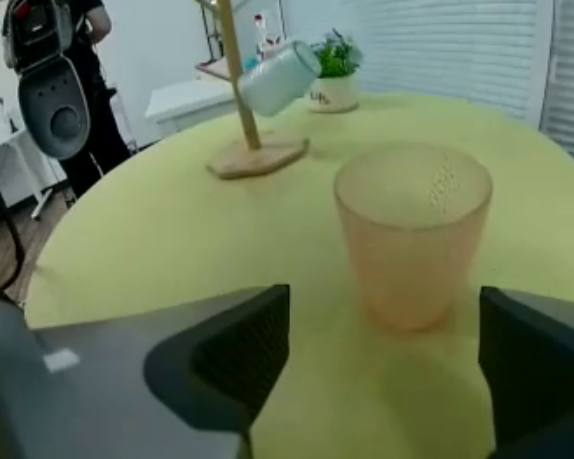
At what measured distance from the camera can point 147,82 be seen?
2.626 metres

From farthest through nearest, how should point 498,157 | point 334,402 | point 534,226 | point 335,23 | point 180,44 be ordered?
point 180,44 → point 335,23 → point 498,157 → point 534,226 → point 334,402

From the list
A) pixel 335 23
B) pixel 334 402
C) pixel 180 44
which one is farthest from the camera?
pixel 180 44

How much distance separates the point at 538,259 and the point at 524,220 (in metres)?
0.048

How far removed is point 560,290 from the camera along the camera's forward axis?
12.1 centimetres

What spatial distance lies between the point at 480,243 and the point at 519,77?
44.5 cm

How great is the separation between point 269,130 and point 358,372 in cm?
48.0

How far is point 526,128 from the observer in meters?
0.291

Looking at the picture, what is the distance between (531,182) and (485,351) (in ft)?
0.818

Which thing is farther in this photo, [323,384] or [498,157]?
[498,157]

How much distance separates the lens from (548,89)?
0.901ft

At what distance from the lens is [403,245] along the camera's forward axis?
107 mm

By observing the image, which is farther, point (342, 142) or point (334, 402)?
point (342, 142)

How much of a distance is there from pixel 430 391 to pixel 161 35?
3.410 metres

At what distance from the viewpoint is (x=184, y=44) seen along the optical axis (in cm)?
252.6

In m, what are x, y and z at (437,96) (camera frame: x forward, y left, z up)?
(0.492, -0.341, 0.307)

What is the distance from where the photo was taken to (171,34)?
7.947ft

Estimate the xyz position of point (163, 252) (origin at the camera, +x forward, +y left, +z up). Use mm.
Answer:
(290, 129, -27)

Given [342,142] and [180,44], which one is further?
[180,44]

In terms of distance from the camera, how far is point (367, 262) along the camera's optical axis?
13.1cm

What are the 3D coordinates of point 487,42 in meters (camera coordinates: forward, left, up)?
(0.338, -0.392, 0.377)

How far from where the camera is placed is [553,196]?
0.580 ft

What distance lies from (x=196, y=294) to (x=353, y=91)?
49.5cm
